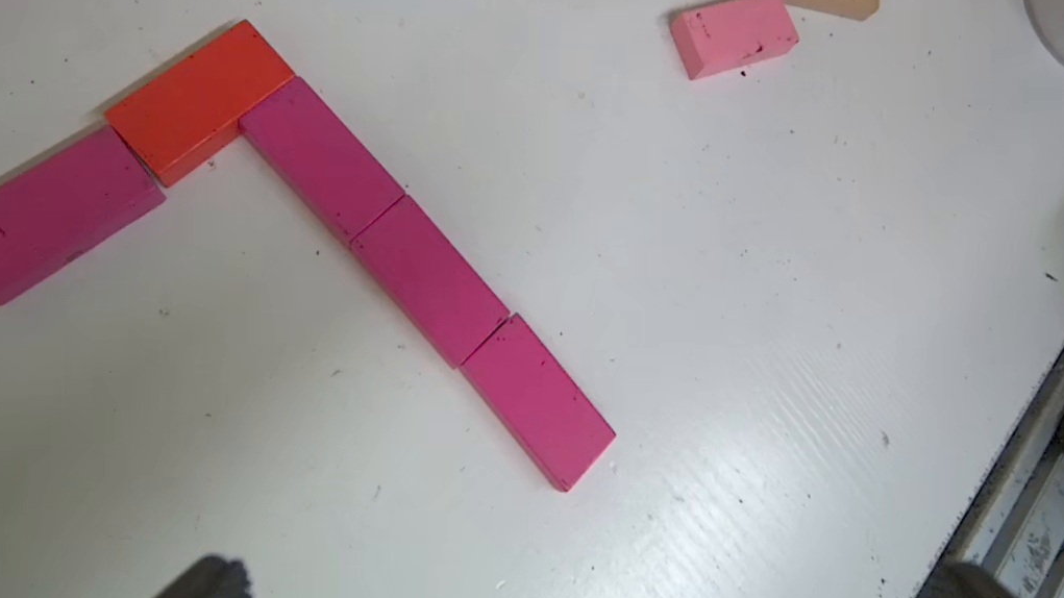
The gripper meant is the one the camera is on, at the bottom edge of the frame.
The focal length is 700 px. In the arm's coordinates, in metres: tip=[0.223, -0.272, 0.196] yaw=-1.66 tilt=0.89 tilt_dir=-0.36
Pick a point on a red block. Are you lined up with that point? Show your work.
Red block: at (201, 101)
Going straight down, the gripper lands at: (440, 531)
Gap right in the image ≈ -0.099 m
Gap up in the image ≈ 0.137 m
Image right, in the arm's axes = (cos(yaw), sin(yaw)) = (cos(-1.66), sin(-1.66)) = (-0.089, -0.996)
Image up, in the arm's axes = (-sin(yaw), cos(yaw)) = (0.996, -0.089)
Move = gap right × image right + gap up × image up = -0.099 × (-0.089, -0.996) + 0.137 × (0.996, -0.089) = (0.145, 0.086) m
Goal = tip + move = (0.223, -0.272) + (0.145, 0.086) = (0.368, -0.186) m
Distance to move = √(0.145² + 0.086²) = 0.169 m
Lined up (within 0.02 m)? 0.169 ≥ 0.02, so no
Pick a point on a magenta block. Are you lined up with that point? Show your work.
Magenta block: at (50, 215)
Going straight down, the gripper lands at: (440, 531)
Gap right in the image ≈ -0.137 m
Gap up in the image ≈ 0.093 m
Image right, in the arm's axes = (cos(yaw), sin(yaw)) = (cos(-1.66), sin(-1.66)) = (-0.089, -0.996)
Image up, in the arm's axes = (-sin(yaw), cos(yaw)) = (0.996, -0.089)
Move = gap right × image right + gap up × image up = -0.137 × (-0.089, -0.996) + 0.093 × (0.996, -0.089) = (0.105, 0.128) m
Goal = tip + move = (0.223, -0.272) + (0.105, 0.128) = (0.328, -0.144) m
Distance to move = √(0.105² + 0.128²) = 0.166 m
Lined up (within 0.02 m)? 0.166 ≥ 0.02, so no
